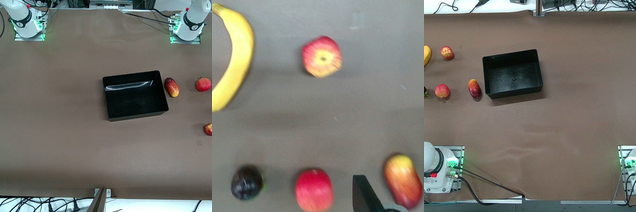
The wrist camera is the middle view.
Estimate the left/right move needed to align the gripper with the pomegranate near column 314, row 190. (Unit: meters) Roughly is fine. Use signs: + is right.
+0.04

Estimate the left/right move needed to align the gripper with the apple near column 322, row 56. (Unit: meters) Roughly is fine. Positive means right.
+0.05

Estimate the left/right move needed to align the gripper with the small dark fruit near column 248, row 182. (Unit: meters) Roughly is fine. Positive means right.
-0.08

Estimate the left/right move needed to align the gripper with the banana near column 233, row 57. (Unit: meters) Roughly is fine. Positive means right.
-0.10

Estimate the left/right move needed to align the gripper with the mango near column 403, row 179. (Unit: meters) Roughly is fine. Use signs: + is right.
+0.22

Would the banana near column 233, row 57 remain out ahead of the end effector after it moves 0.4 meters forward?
No.

